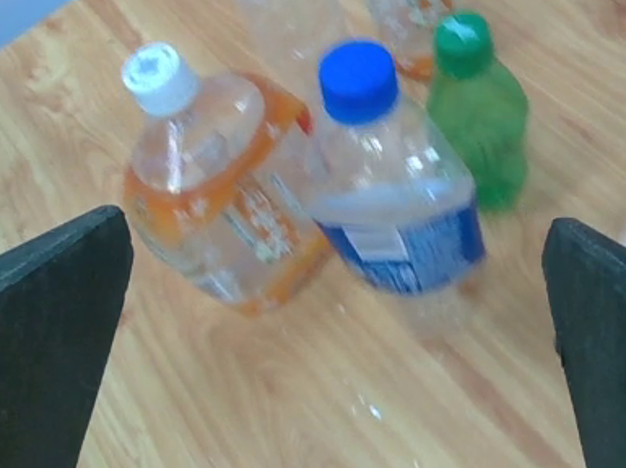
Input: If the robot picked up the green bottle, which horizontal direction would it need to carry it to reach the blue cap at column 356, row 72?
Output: left
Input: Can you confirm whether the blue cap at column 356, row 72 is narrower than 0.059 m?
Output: yes
